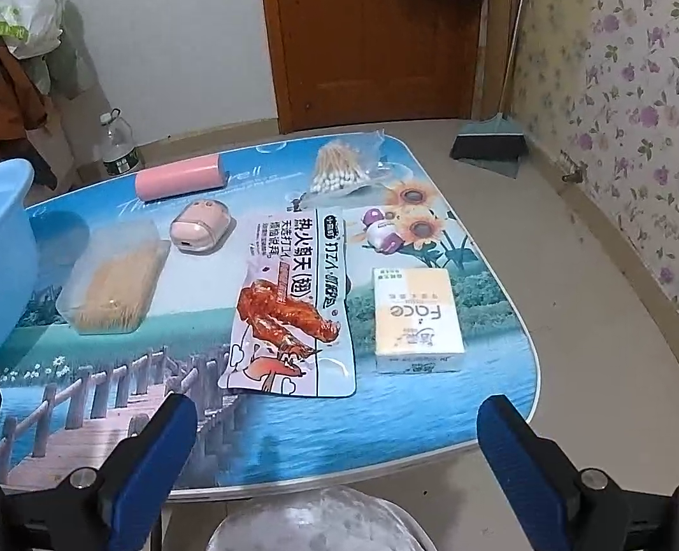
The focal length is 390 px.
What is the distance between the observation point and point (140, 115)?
4.686ft

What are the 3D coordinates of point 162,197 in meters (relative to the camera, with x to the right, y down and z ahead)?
(-0.172, -0.077, 0.349)

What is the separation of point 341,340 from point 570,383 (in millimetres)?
795

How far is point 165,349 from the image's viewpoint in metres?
0.225

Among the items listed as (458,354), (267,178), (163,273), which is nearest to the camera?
(458,354)

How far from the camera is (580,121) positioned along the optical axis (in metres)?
1.068

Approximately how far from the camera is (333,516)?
0.167 meters

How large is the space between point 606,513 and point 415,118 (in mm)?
1825

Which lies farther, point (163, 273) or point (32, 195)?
point (32, 195)

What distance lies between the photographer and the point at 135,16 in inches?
43.80

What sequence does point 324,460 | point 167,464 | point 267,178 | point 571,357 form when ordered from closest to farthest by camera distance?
point 167,464, point 324,460, point 267,178, point 571,357

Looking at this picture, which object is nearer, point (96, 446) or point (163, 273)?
point (96, 446)

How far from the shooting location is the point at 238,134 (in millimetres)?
1588

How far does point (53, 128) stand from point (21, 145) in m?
0.503

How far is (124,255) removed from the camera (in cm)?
28.1

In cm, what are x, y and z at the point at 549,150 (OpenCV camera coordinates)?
(80.4, -48.5, 128.7)

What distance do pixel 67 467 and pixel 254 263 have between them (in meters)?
0.184

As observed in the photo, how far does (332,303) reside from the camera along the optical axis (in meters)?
0.240

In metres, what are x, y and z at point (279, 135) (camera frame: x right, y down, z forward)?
(-0.259, -0.614, 1.620)

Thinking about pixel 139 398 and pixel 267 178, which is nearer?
pixel 139 398

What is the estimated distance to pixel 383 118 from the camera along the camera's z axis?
1.653 meters

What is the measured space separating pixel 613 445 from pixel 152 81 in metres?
1.941

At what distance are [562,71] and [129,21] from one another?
1623 millimetres
